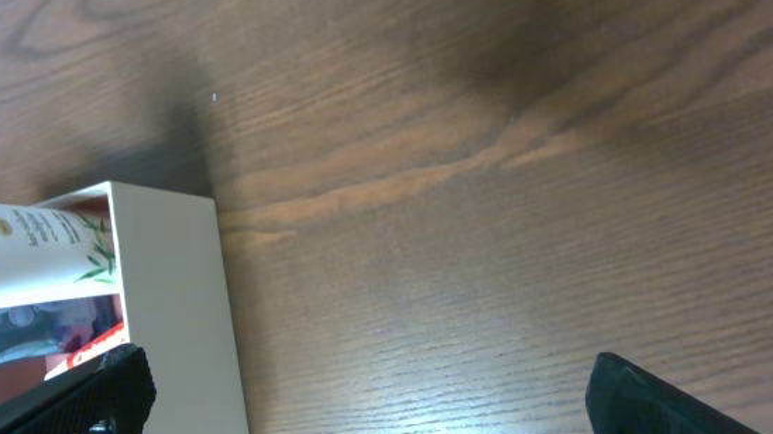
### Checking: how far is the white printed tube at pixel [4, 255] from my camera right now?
21.4 cm

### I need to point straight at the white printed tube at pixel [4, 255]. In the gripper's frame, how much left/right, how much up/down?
left by 16.9 cm and down by 3.3 cm

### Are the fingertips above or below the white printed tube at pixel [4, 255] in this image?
below

